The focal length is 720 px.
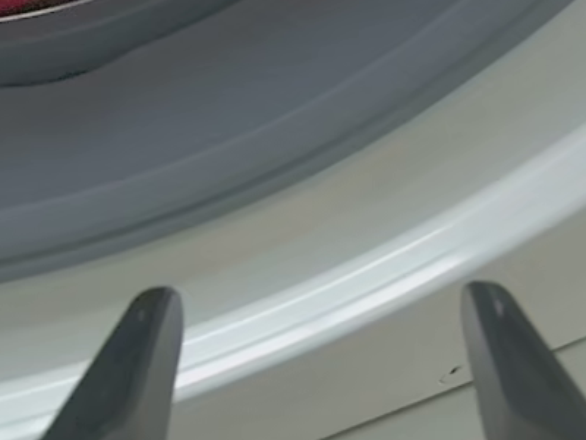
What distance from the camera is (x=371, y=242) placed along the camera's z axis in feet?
0.711

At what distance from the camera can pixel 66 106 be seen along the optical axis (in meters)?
0.160

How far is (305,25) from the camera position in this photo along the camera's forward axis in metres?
0.151

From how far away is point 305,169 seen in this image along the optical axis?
0.169 meters

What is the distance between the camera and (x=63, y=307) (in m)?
0.187

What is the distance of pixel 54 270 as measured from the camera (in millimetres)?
167

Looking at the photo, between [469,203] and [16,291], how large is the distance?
126 millimetres

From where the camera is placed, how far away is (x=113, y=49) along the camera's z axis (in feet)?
0.546

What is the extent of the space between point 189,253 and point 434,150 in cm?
6.9

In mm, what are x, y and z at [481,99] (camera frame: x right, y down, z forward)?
(46, -29, 175)

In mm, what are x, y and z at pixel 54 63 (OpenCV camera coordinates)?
(-55, -36, 167)

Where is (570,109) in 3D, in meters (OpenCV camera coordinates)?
(0.074, -0.029, 0.190)

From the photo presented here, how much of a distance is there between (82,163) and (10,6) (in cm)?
4.6

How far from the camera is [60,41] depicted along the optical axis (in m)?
0.168

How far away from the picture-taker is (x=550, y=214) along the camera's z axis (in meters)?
0.206
